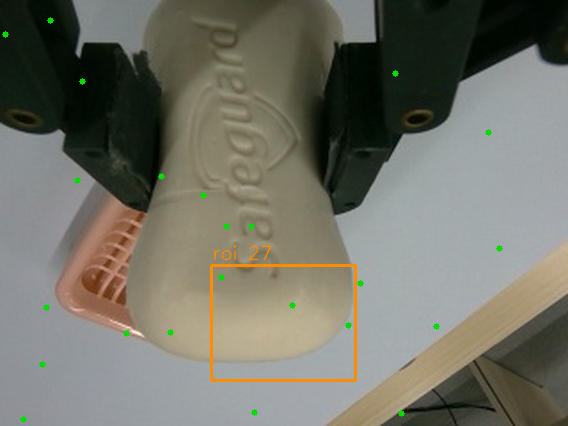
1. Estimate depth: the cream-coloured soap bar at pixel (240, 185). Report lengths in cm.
8.0
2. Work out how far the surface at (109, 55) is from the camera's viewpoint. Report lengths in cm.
7.3
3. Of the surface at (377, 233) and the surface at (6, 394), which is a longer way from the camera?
surface at (6, 394)
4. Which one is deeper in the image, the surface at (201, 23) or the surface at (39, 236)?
surface at (39, 236)
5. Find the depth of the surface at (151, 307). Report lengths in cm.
7.6
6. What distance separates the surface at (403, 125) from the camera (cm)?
7.1
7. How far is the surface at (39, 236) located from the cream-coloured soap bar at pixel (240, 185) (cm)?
20.8
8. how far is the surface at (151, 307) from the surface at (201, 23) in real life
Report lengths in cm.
6.2
